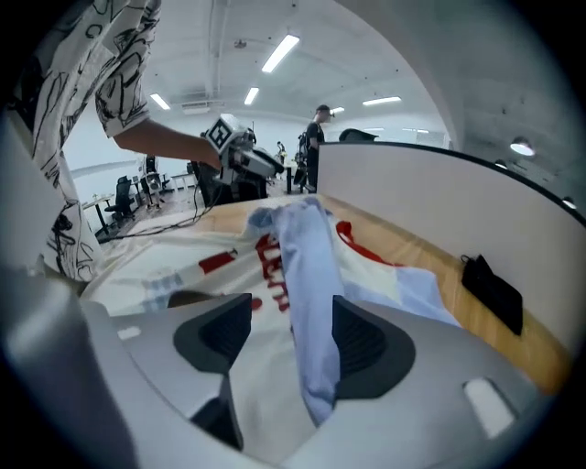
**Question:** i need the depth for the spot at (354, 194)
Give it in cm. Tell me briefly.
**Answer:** In camera coordinates, the spot at (354, 194) has a depth of 50.5 centimeters.

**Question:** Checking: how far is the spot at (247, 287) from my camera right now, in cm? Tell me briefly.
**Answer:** The depth of the spot at (247, 287) is 17.6 centimeters.

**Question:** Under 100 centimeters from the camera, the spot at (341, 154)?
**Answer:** yep

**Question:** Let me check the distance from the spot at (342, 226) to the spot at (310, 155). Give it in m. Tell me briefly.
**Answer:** The distance from the spot at (342, 226) to the spot at (310, 155) is 1.853 meters.

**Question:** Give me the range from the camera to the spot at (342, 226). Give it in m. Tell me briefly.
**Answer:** From where the picture was taken, the spot at (342, 226) is about 0.308 meters away.

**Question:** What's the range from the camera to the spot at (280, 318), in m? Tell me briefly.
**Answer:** The z-distance from the camera to the spot at (280, 318) is 0.137 meters.

